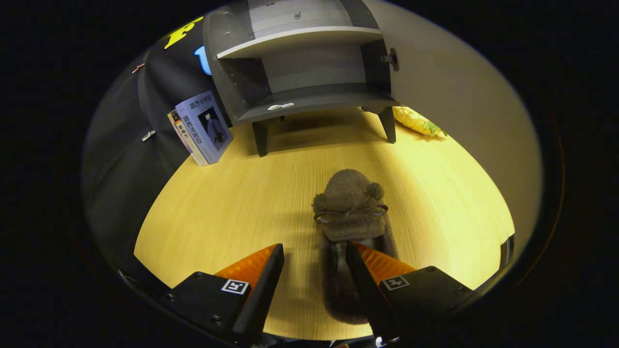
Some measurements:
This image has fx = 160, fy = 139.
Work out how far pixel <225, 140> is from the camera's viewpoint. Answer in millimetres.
Roughly 499 millimetres

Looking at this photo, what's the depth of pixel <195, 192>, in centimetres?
Roughly 35.1 centimetres

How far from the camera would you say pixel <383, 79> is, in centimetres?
Roughly 27.1 centimetres

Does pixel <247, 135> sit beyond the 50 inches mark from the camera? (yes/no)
No

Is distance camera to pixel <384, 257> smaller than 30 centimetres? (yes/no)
Yes

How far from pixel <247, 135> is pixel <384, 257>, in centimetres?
Roughly 60.2 centimetres

